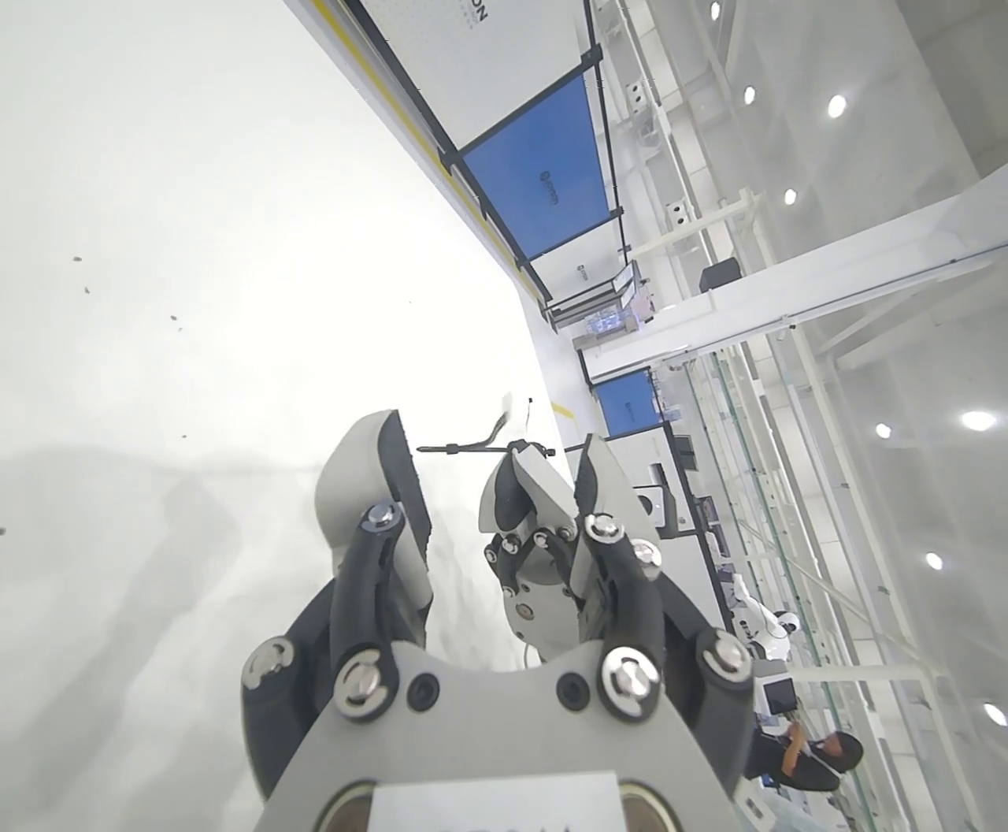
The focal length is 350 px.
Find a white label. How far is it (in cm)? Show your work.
Location: (557, 801)
Edge pixels: (372, 802), (620, 802)
Span in pixels = 620 - 372 = 248 px
True span ≈ 3.3 cm
Distance = focal length * true span / span in pixels = 350 * 3.3 / 248 = 4.7 cm
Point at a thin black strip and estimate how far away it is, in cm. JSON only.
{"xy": [593, 56], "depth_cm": 156.6}
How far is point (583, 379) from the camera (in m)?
3.641
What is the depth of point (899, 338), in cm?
305.9
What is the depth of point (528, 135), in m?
1.814
